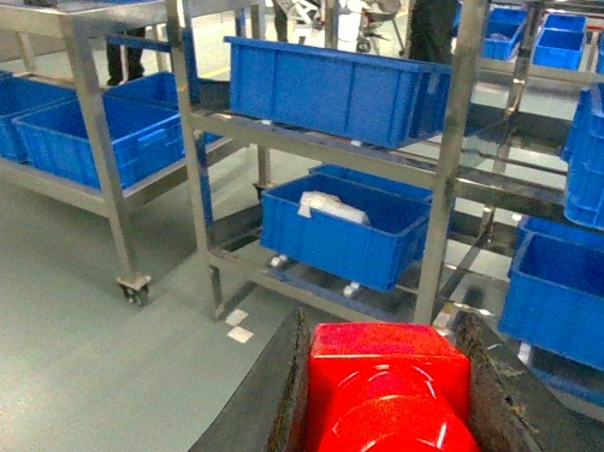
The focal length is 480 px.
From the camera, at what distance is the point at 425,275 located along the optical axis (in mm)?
1037

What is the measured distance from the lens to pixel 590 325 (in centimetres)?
101.9

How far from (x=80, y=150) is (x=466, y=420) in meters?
1.572

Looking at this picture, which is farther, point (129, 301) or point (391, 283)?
point (129, 301)

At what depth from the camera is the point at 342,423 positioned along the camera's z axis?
0.246ft

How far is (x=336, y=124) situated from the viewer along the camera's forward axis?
1061mm

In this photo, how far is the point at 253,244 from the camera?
1.653m

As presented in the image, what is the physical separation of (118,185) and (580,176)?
1.199 meters

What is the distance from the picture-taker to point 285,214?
1.358m

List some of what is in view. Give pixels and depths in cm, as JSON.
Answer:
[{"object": "dark blue ribbed crate", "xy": [338, 87], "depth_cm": 102.9}, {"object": "shelf", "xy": [457, 128], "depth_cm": 84.7}, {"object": "red block", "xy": [389, 409], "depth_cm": 7.6}]

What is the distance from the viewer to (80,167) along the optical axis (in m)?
1.520

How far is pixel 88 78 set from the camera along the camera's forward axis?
1.250 meters

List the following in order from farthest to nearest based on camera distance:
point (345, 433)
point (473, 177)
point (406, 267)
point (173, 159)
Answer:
point (173, 159) > point (406, 267) > point (473, 177) > point (345, 433)

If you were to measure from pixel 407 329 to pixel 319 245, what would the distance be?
4.050ft

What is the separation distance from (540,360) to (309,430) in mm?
1256

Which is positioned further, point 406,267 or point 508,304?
point 406,267

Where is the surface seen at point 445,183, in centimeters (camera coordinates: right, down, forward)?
(27.3, -8.1, 90.7)

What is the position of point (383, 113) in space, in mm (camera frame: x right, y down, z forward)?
(167, -232, 988)
